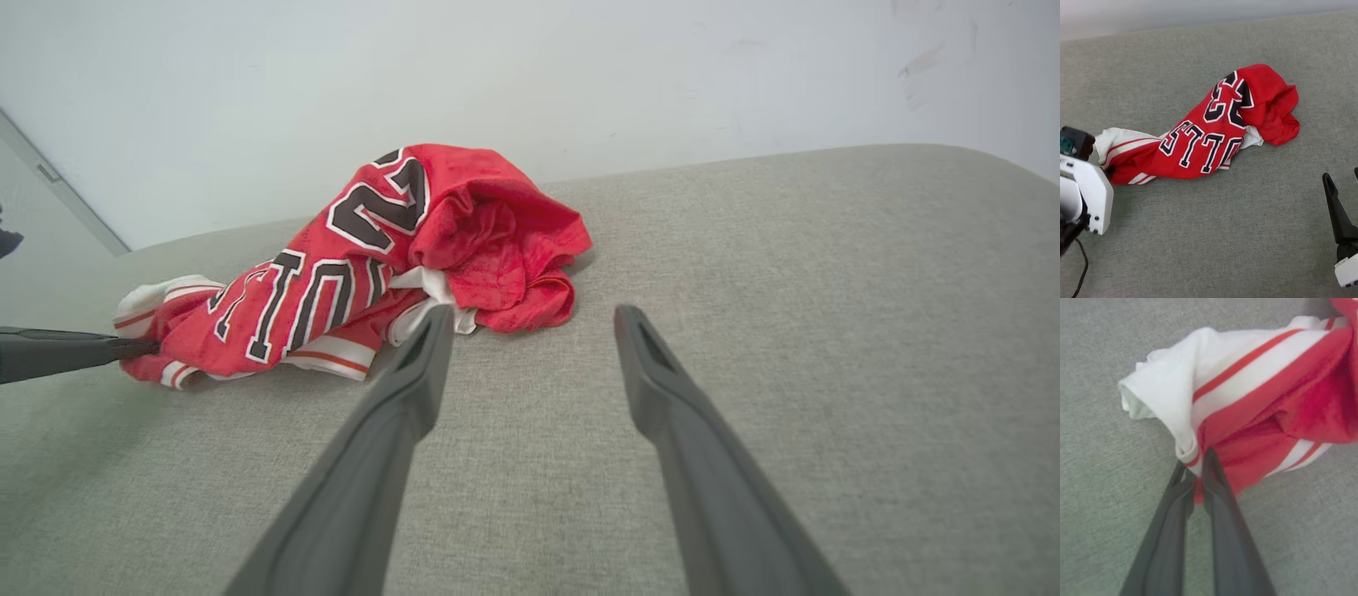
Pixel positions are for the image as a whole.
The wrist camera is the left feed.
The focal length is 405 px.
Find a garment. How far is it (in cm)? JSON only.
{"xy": [332, 282], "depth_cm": 20.3}
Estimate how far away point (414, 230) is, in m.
0.240
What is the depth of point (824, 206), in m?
0.293
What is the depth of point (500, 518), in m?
0.169
